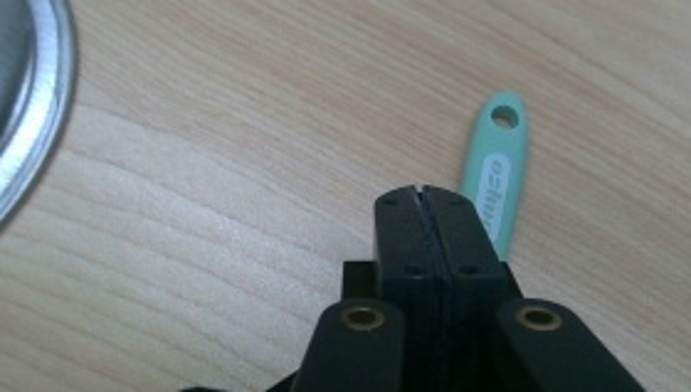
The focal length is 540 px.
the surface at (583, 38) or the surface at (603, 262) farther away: The surface at (583, 38).
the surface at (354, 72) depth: 0.15 m.
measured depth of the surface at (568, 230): 0.14 m.
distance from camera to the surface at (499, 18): 0.16 m.
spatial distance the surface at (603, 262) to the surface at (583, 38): 0.07 m.
